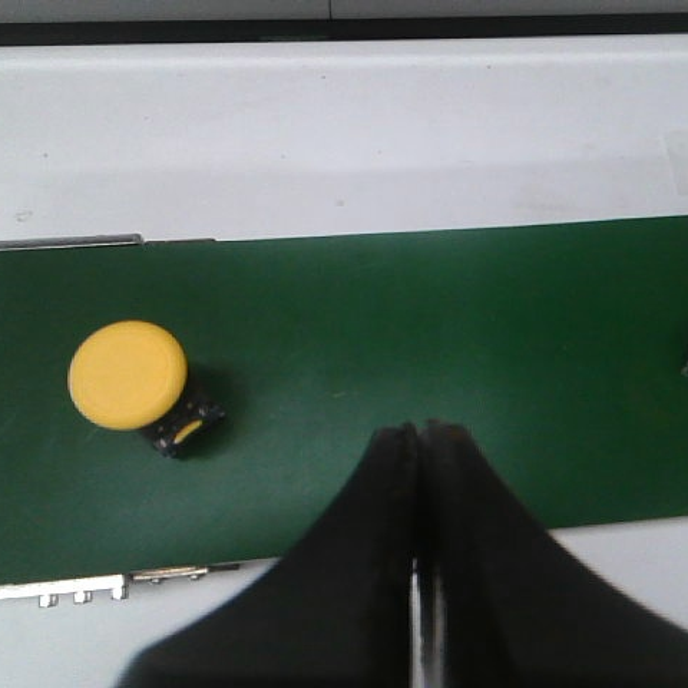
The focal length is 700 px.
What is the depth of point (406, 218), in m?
0.424
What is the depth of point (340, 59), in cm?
45.8
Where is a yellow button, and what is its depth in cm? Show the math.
Position in the image: (128, 371)
Edges: (103, 327), (151, 422)
Apparent span = sqrt((151 - 103)^2 + (422 - 327)^2) = 106 px
Physical span: about 4.0 cm
Depth = focal length * physical span / apparent span = 700 * 4.0 / 106 = 26.4 cm
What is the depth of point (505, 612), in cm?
6.5
